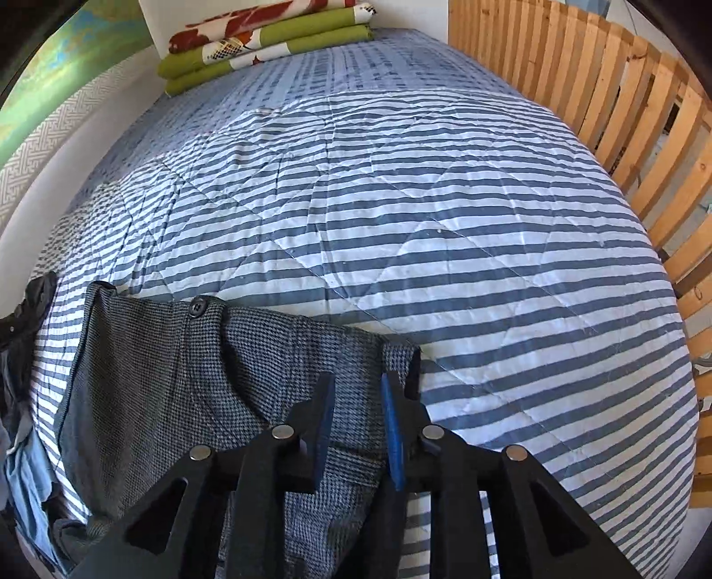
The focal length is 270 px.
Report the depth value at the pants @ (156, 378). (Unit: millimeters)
approx. 171 millimeters

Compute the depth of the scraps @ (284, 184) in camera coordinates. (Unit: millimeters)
not in this picture

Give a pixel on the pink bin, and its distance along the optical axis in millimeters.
can't see any pink bin

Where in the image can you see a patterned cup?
no patterned cup visible

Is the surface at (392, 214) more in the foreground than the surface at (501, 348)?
no

